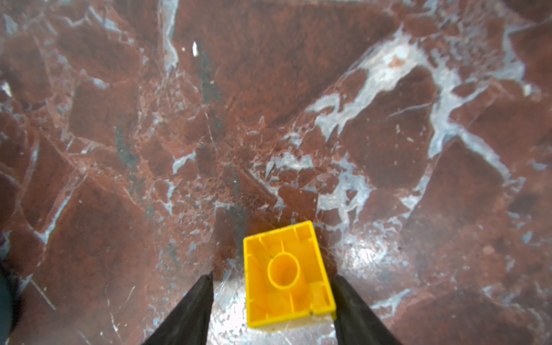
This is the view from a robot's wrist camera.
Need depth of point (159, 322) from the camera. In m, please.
0.108
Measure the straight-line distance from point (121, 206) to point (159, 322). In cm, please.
6.4
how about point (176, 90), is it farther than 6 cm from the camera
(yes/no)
yes
